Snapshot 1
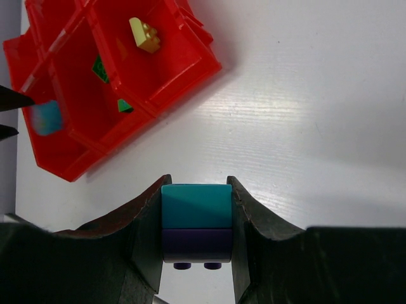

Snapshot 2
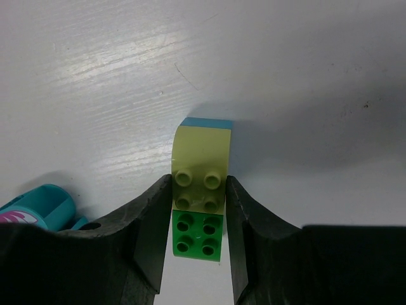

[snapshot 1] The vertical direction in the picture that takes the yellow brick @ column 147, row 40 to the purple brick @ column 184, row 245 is down.
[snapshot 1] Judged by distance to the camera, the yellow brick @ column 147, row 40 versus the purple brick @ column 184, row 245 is farther.
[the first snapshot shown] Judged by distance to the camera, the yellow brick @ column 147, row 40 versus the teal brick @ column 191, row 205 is farther.
